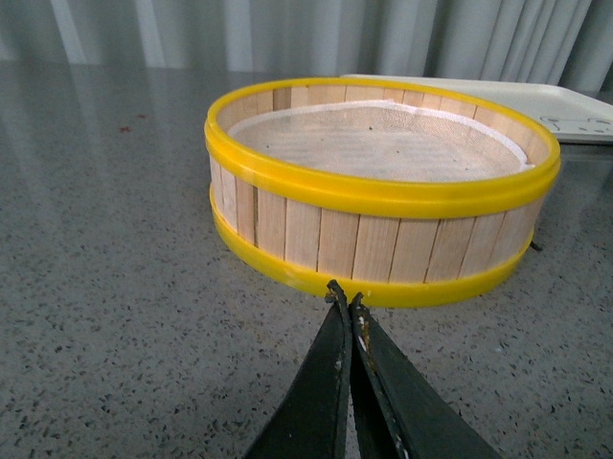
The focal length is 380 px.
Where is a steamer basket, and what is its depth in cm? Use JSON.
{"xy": [414, 244], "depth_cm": 17.1}
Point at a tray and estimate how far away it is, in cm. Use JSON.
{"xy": [571, 107], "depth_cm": 58.7}
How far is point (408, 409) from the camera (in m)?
0.064
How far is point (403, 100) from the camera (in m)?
0.340
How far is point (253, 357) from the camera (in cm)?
16.2
